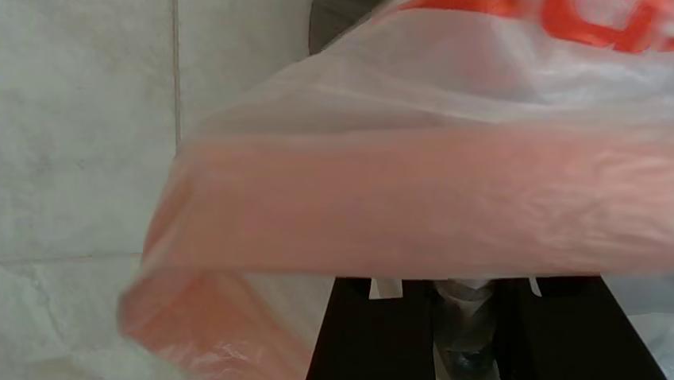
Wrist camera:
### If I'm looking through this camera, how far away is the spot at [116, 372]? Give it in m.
I'd say 0.40 m.

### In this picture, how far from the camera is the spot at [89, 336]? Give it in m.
That's 0.38 m.

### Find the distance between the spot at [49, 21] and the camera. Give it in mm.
It's roughly 304 mm from the lens.

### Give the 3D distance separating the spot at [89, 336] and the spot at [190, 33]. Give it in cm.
I get 22 cm.

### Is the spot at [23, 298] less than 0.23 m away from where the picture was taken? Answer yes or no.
No

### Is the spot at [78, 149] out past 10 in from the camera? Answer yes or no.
Yes

